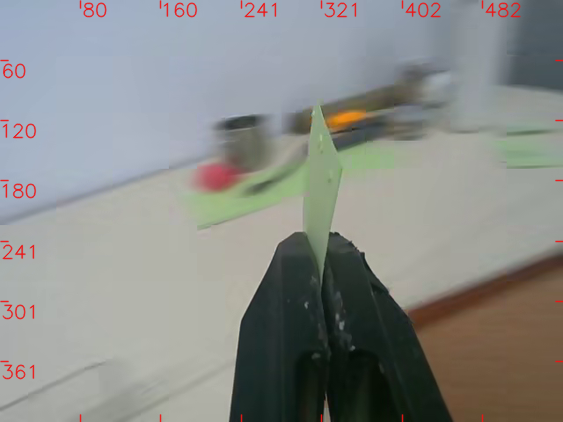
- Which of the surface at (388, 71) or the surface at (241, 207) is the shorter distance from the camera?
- the surface at (241, 207)
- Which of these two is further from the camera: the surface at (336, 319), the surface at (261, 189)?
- the surface at (261, 189)
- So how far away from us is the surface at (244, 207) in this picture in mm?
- approx. 454 mm
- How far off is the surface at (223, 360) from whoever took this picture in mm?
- approx. 261 mm
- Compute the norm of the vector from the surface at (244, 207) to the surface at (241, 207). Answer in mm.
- approx. 5 mm
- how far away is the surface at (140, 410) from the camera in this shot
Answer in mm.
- approx. 235 mm
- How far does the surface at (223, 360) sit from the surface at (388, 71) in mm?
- approx. 726 mm
